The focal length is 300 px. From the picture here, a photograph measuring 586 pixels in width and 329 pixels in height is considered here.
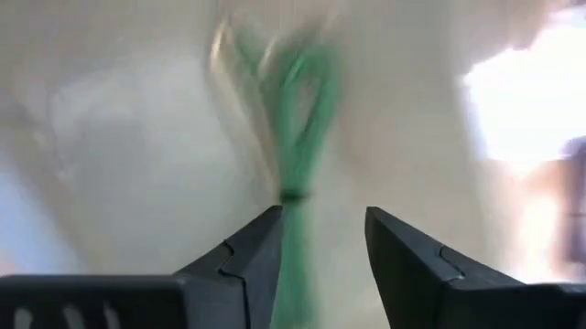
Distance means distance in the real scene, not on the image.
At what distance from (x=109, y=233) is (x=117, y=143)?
0.036 meters

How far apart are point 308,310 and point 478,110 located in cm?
22.0

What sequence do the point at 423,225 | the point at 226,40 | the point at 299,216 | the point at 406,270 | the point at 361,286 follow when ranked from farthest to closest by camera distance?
1. the point at 423,225
2. the point at 361,286
3. the point at 299,216
4. the point at 226,40
5. the point at 406,270

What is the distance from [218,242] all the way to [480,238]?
23.5 cm

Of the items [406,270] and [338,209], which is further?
[338,209]

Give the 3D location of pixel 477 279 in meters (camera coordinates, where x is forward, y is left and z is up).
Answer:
(0.058, -0.036, -0.022)

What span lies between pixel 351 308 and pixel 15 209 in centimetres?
16.9

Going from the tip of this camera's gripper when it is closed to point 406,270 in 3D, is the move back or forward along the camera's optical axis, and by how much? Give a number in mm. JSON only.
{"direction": "back", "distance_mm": 36}

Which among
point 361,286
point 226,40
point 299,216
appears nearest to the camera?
point 226,40

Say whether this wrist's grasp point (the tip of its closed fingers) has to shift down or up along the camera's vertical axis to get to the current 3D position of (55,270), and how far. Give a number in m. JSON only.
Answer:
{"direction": "down", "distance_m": 0.019}

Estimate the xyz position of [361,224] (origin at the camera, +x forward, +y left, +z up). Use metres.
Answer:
(0.185, -0.041, -0.036)

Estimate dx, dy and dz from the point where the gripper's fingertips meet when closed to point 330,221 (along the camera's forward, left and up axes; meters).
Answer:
(0.063, -0.010, -0.012)

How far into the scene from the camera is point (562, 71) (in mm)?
348

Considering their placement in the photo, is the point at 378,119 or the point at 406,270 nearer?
the point at 406,270

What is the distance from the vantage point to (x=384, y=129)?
19.5 centimetres

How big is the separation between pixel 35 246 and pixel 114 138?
0.047 metres

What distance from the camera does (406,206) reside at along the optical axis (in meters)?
0.209

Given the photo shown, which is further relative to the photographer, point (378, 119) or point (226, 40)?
point (378, 119)

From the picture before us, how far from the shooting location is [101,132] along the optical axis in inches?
4.48

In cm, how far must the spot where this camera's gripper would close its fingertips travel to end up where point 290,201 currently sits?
5.0

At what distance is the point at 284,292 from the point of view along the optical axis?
15.6cm

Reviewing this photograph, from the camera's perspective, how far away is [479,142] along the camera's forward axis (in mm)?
257

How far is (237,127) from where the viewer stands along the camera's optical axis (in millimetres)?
142

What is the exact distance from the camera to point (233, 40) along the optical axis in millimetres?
140

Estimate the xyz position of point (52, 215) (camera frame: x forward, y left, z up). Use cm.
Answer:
(10.7, 8.9, -1.7)

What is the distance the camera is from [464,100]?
9.64 inches

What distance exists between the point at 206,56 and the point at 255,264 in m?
0.104
